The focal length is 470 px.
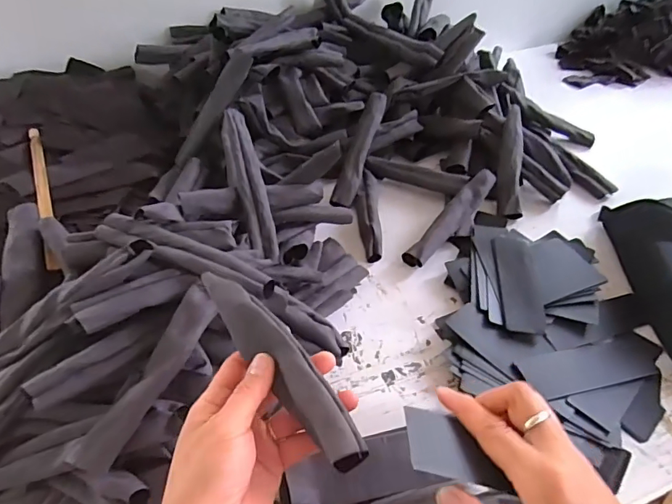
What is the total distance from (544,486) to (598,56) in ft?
3.44

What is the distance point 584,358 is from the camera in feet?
1.70

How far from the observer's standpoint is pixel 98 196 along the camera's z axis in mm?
612

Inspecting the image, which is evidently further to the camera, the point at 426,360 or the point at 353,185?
the point at 353,185

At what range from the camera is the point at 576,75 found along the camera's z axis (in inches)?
41.16

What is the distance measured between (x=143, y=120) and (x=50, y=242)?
321mm

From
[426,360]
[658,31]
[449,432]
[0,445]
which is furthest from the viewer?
[658,31]

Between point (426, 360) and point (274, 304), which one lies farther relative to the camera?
point (426, 360)

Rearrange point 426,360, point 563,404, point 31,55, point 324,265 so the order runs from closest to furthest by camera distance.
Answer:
point 563,404
point 426,360
point 324,265
point 31,55

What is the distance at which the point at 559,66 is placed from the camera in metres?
1.08

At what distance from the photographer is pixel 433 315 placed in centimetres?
55.9

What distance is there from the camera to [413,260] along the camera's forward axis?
0.61 meters

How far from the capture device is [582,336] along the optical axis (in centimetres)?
53.5

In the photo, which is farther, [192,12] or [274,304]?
[192,12]

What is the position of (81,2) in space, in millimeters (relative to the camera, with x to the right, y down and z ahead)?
(-448, -438, 831)

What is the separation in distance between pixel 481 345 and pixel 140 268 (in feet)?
1.19

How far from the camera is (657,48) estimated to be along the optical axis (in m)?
1.02

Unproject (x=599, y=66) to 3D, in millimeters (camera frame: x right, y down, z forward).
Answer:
(568, -399, 1019)

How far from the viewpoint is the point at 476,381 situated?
0.48 m

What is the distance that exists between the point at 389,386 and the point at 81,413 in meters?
0.29

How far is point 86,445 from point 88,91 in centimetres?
59.5

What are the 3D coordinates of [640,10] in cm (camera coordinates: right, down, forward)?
(66.1, -52.4, 102.7)

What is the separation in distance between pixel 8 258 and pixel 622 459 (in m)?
0.65
